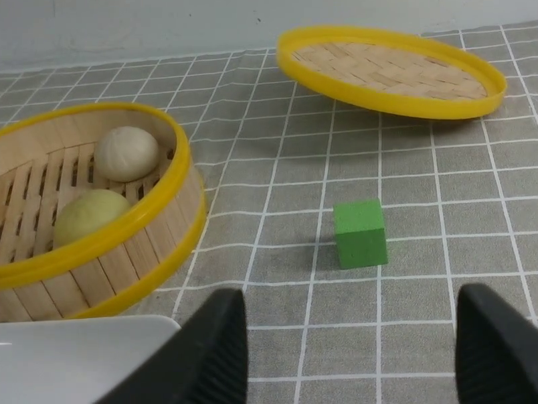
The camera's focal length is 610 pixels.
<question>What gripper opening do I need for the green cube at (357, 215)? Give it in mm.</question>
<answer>33mm</answer>
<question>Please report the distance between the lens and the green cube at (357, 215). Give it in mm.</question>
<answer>427mm</answer>
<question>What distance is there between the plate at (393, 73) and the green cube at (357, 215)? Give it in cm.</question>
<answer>24.5cm</answer>
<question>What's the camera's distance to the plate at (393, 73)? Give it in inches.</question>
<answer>24.7in</answer>
